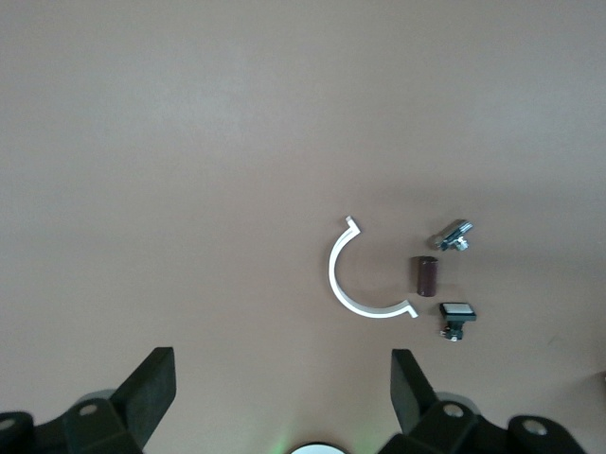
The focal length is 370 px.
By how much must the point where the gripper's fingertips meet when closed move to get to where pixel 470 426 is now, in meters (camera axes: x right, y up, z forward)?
(0.055, 0.010, -0.066)

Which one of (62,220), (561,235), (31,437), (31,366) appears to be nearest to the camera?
(31,437)

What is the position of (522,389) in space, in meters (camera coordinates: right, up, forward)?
(0.385, -0.282, 0.648)

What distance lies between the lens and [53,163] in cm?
59.7

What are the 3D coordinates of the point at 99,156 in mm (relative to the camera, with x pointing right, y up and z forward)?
(-334, 121, 590)

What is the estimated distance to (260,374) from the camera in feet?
2.190

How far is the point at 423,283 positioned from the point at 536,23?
408 mm

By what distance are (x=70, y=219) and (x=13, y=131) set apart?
0.531 feet

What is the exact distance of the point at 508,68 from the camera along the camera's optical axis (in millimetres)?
529

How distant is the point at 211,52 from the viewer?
0.545 meters

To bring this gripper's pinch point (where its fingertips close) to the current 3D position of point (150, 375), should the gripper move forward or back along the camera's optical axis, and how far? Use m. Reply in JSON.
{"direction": "back", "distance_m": 0.036}

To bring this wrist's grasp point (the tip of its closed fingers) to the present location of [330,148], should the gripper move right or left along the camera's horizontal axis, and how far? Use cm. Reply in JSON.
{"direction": "right", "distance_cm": 4.9}

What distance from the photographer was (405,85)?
542 millimetres

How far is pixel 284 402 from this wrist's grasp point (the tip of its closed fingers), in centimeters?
57.6

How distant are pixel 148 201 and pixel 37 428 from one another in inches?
21.44

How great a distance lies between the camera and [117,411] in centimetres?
11.5

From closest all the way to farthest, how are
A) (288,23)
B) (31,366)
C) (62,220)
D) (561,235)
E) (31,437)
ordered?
1. (31,437)
2. (288,23)
3. (561,235)
4. (62,220)
5. (31,366)

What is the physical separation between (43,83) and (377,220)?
22.36 inches

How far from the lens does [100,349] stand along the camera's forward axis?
67.3cm

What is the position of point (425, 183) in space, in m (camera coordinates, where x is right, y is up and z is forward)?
(0.187, 0.074, 0.574)

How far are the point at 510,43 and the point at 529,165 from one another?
0.590 ft

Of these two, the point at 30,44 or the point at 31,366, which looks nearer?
the point at 30,44

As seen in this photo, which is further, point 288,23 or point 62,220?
point 62,220

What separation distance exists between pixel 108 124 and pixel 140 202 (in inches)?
5.19

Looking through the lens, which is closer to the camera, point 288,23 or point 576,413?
point 288,23

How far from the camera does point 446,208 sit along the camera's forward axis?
1.905 feet

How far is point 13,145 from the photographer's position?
593mm
